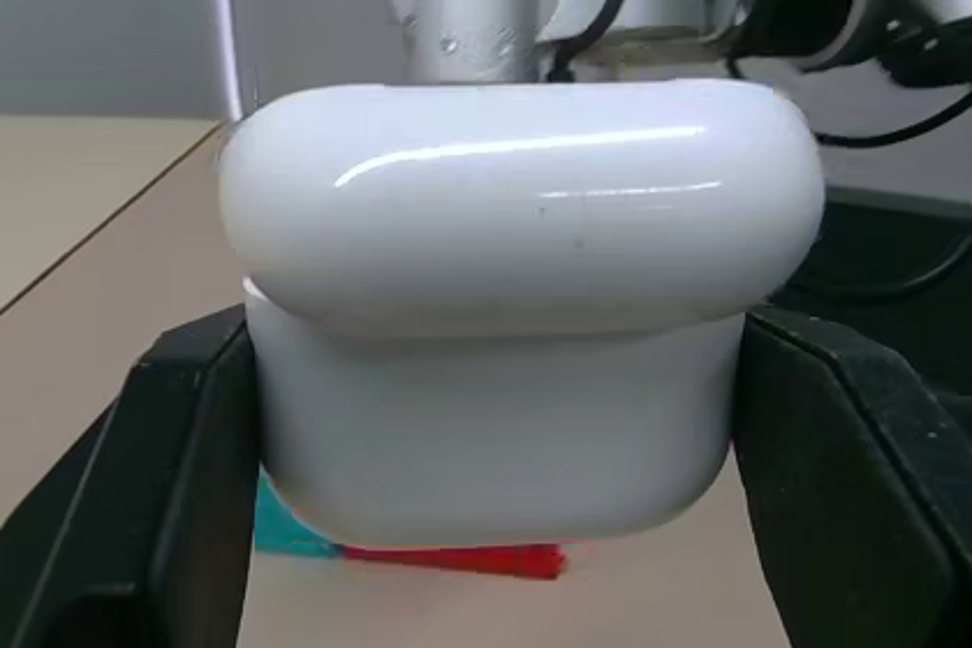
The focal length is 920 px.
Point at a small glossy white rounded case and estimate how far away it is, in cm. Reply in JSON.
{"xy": [507, 274], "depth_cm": 7.5}
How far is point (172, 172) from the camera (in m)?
0.63
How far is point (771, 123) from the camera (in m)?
0.08
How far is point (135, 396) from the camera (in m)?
0.08
